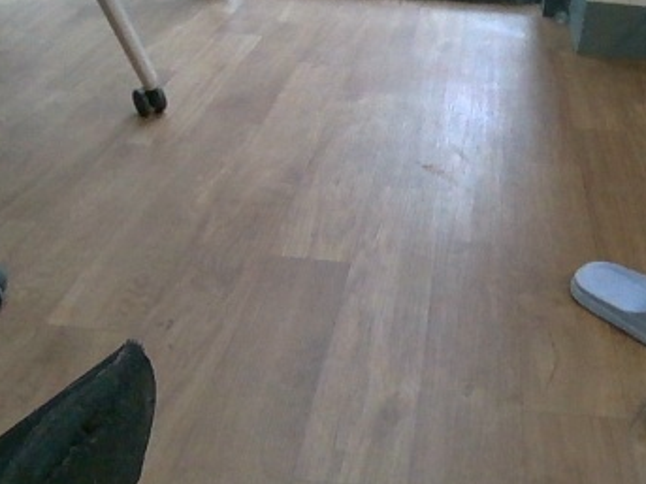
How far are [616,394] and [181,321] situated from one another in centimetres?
46.6

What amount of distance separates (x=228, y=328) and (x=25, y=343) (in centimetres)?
21.4

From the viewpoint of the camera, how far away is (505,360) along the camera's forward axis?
2.559 feet

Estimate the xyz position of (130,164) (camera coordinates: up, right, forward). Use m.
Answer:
(0.116, -0.285, 1.147)

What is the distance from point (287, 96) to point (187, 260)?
49.7 cm

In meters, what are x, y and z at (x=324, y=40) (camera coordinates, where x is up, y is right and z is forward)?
(0.423, 0.006, 1.568)

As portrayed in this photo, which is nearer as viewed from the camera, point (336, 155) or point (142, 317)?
point (142, 317)

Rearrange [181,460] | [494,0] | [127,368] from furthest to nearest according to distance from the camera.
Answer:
1. [494,0]
2. [181,460]
3. [127,368]

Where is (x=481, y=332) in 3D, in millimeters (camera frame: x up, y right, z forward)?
(-99, 174, 816)

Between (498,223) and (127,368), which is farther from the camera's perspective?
(498,223)

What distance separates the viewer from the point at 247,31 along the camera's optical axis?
1629 mm

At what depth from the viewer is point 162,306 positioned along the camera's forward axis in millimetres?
868

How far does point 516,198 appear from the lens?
1.041 m

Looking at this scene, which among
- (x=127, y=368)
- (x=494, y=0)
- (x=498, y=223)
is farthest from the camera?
(x=494, y=0)

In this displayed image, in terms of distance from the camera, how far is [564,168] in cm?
110.9

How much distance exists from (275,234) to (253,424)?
0.315m

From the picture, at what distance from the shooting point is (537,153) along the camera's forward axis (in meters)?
1.144

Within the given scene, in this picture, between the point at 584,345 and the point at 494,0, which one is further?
the point at 494,0

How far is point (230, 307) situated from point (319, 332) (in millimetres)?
109

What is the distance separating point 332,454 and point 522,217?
462 millimetres

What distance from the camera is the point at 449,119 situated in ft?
4.106

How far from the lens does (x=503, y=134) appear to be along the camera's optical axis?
1.201 metres

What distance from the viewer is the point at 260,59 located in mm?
1494
